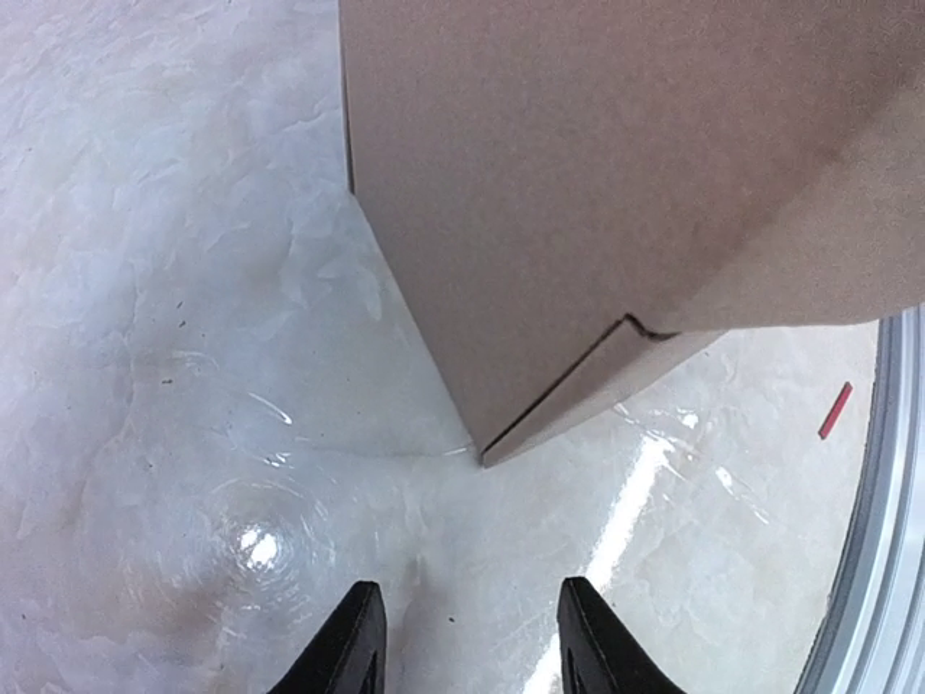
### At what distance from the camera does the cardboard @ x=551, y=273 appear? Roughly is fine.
About 3 inches

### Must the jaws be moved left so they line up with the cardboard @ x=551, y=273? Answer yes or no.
No

